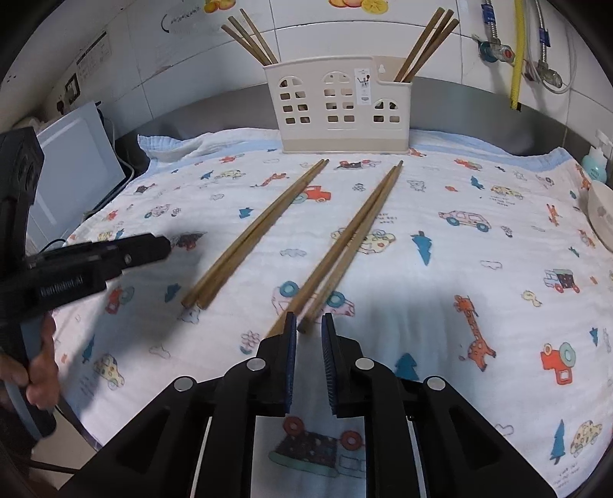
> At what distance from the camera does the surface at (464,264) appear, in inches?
Estimated at 6.0 inches.
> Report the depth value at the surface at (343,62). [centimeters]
The camera is 20.7 centimeters from the surface at (343,62).
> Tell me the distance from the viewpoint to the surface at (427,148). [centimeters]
30.4 centimeters, roughly.
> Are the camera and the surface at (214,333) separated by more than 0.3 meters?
No
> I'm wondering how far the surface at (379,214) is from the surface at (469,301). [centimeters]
Close to 11.0 centimeters.
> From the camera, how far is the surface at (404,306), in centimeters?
13.9 centimeters from the camera.
